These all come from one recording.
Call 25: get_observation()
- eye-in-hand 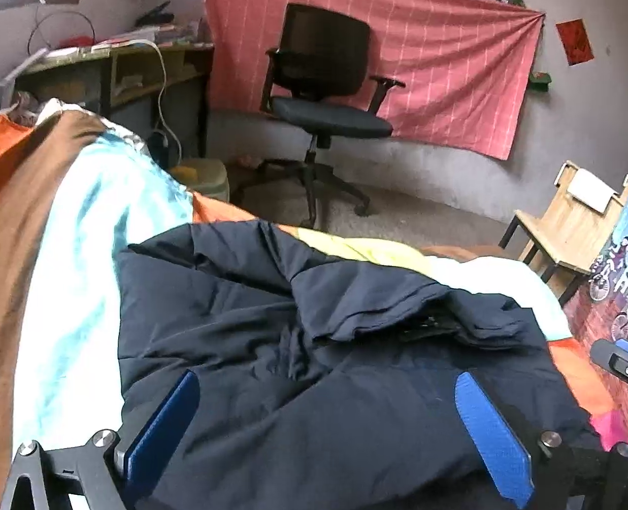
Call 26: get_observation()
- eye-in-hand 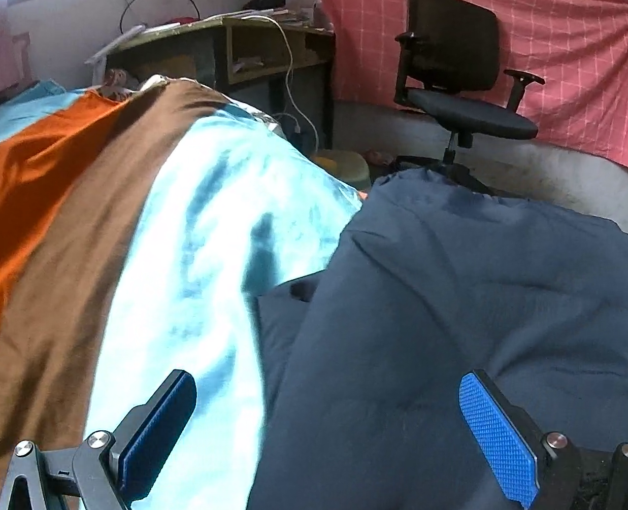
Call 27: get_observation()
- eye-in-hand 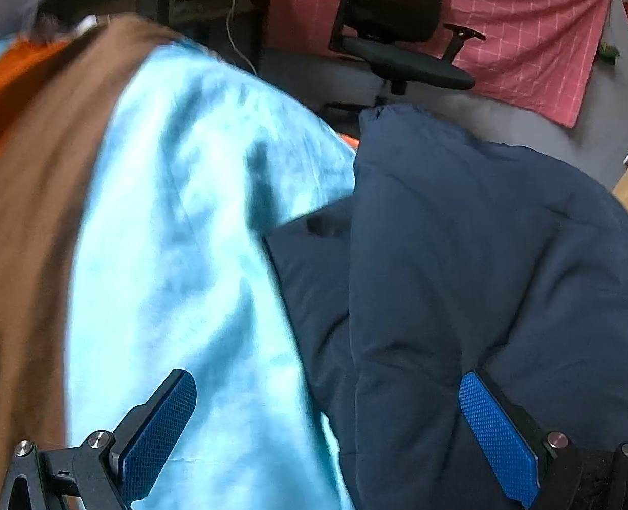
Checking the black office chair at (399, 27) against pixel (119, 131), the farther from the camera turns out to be the black office chair at (399, 27).
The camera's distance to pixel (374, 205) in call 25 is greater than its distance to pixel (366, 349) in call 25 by 148.6 cm.
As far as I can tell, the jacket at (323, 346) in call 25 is 22.9 cm from the camera.
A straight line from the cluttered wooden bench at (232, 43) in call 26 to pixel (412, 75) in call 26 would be 94.6 cm long.
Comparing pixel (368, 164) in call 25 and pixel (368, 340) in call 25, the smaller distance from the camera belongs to pixel (368, 340) in call 25.
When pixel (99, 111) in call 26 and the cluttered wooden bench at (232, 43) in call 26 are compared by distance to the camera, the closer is pixel (99, 111) in call 26.
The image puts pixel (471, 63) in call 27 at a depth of 125.9 cm.
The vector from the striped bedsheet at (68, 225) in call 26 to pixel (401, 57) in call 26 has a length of 116.2 cm.
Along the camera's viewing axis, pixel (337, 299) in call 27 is 14.7 cm out.
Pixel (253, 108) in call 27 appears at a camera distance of 21.1 cm.
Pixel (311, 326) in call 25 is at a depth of 23.5 cm.
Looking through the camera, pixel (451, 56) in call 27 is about 108.2 cm away.
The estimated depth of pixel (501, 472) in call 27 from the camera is 6.2 cm.
